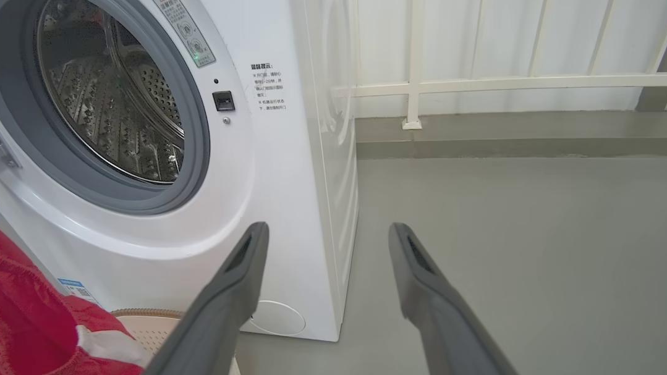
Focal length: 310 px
1. From the camera, how far is the white railing seen at x=480, y=83?
A: 30.3 cm
B: 116.3 cm
C: 59.4 cm
B: 116.3 cm
2. Which one is closer up, point x=508, y=58 or point x=471, y=372?
A: point x=471, y=372
B: point x=508, y=58
A: point x=471, y=372
3. Tell me how far into the scene point x=585, y=126 sits, measured from the camera.
A: 182.2 cm
B: 298.2 cm
C: 488.1 cm
D: 111.3 cm
D: 111.3 cm
